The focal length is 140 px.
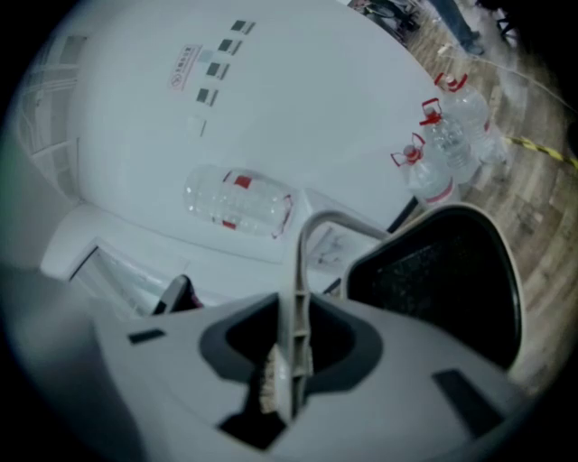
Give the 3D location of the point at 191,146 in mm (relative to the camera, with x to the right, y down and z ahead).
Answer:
(-528, -437, 560)

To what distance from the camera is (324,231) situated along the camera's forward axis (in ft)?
1.805

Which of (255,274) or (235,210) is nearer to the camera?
(235,210)

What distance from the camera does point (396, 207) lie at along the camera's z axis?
819mm

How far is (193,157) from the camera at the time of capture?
59.3cm

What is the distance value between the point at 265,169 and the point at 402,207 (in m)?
0.961

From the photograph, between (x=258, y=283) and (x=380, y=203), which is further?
(x=258, y=283)

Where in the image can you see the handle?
(298,272)

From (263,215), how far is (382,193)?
740 millimetres

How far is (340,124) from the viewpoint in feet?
1.811

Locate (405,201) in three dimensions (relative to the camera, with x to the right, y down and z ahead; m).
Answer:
(0.806, -0.196, 0.793)

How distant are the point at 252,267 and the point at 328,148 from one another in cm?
97.3

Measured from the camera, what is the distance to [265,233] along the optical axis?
62.5 centimetres

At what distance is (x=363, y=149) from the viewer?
61.4 cm

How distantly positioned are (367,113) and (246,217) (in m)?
0.784

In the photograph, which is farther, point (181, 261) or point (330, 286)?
point (330, 286)

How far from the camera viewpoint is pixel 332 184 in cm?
72.4

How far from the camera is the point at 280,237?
0.655m
